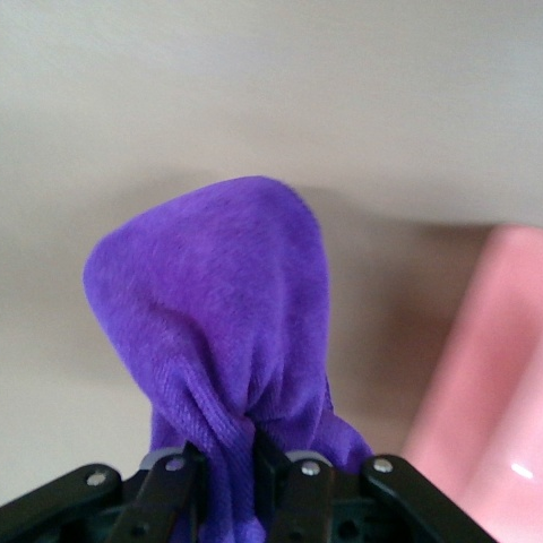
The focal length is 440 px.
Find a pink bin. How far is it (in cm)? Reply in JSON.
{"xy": [514, 434], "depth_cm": 35.2}
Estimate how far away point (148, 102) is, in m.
0.27
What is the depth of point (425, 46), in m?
0.25
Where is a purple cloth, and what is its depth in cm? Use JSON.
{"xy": [207, 287], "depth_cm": 14.2}
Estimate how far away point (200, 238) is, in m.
0.15
